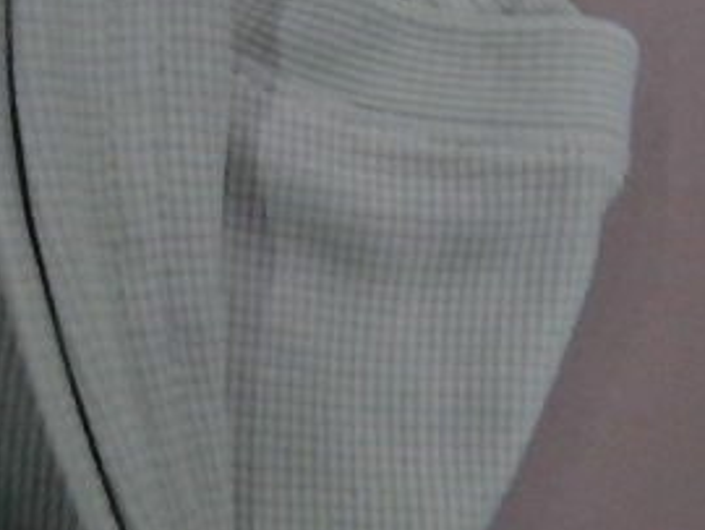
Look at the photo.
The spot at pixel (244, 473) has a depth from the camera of 17.3 centimetres.
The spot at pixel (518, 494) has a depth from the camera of 18.9 centimetres.
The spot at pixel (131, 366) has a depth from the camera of 16.4 centimetres.
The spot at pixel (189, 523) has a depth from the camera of 16.3 centimetres.
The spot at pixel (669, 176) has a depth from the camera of 21.0 centimetres.
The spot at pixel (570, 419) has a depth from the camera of 19.4 centimetres.
